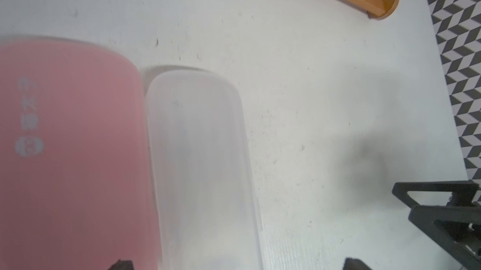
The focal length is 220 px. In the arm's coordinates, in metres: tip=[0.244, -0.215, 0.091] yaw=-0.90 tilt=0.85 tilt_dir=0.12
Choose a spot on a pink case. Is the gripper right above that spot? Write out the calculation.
Pink case: pixel (56, 214)
Going straight down, the gripper lands at: (175, 238)
Offset right in the image ≈ -0.069 m
Offset up in the image ≈ 0.018 m
Image right, in the arm's axes = (cos(yaw), sin(yaw)) = (cos(-0.90), sin(-0.90)) = (0.622, -0.783)
Image up, in the arm's axes = (-sin(yaw), cos(yaw)) = (0.783, 0.622)
Move = offset right · image right + offset up · image up = -0.069 · (0.622, -0.783) + 0.018 · (0.783, 0.622) = (-0.029, 0.065) m
Target = tip + move = (0.244, -0.215) + (-0.029, 0.065) = (0.215, -0.150) m
Length of the move = √((-0.029)² + 0.065²) = 0.071 m
Lined up (within 0.02 m)? 0.071 ≥ 0.02, so no
